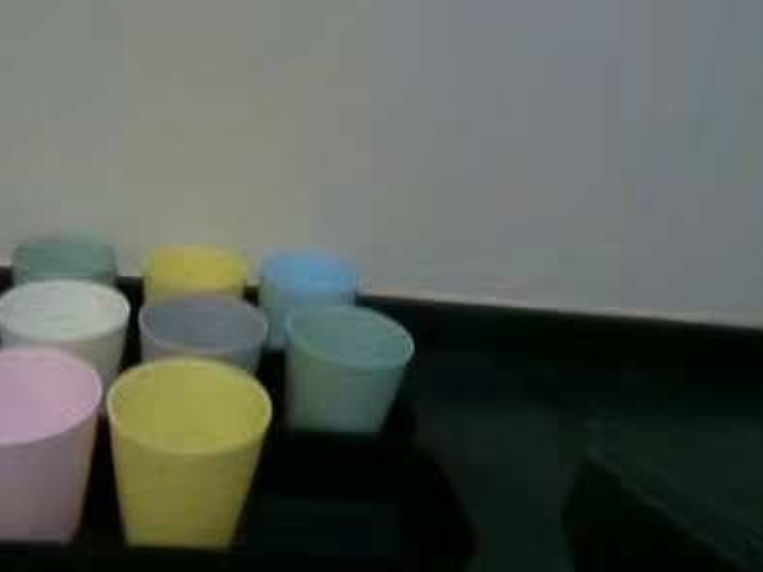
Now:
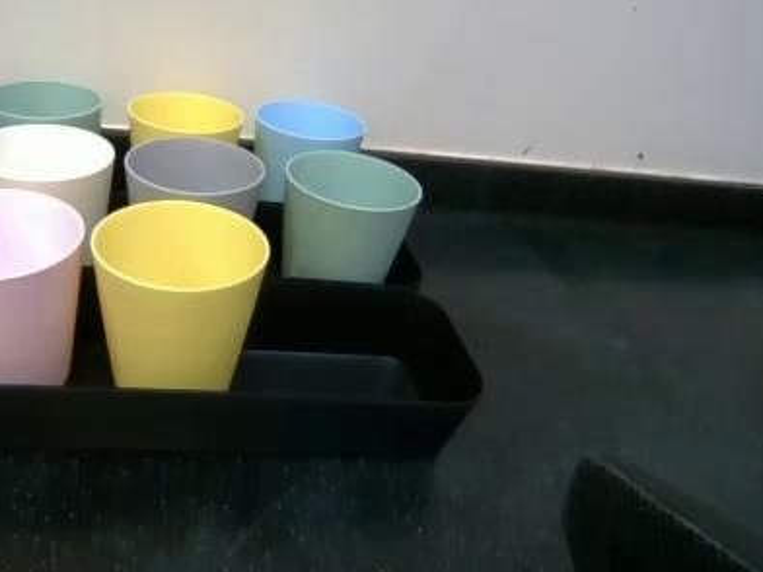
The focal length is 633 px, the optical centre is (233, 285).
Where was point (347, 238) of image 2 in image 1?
[344, 392]
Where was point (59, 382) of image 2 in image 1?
[71, 534]
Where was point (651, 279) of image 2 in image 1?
[641, 419]
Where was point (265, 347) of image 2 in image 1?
[269, 492]
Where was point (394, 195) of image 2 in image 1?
[387, 352]
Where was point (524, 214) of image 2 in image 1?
[515, 354]
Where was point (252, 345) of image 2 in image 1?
[255, 494]
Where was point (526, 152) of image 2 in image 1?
[513, 296]
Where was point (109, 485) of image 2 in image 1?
out of view
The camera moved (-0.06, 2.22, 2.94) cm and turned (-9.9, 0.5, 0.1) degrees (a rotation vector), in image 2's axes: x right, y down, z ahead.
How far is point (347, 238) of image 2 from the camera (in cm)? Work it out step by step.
Same point in image 1: (344, 392)
Lens distortion: small
Without the rotation = (344, 392) rotated by (9.9, -0.5, -0.1) degrees = (337, 281)
Parallax in y = 281 − 238 = 43 px
Pixels from centre = 281 − 285 = -4 px
Depth = (focal length × move down − pixels from centre × move ahead) ÷ parallax = (633 × 2.22 − (-4) × 2.94) ÷ 43 = (1405.26 − (-11.76)) ÷ 43 = 1417.02 ÷ 43 = 33.0 cm
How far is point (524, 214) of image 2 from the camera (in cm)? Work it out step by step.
Same point in image 1: (515, 354)
Lens distortion: small
Without the rotation = (515, 354) rotated by (9.9, -0.5, -0.1) degrees = (507, 244)
Parallax in y = 244 − 214 = 30 px
Pixels from centre = 244 − 285 = -41 px
Depth = (focal length × move down − pixels from centre × move ahead) ÷ parallax = (633 × 2.22 − (-41) × 2.94) ÷ 30 = (1405.26 − (-120.54)) ÷ 30 = 1525.8 ÷ 30 = 50.9 cm
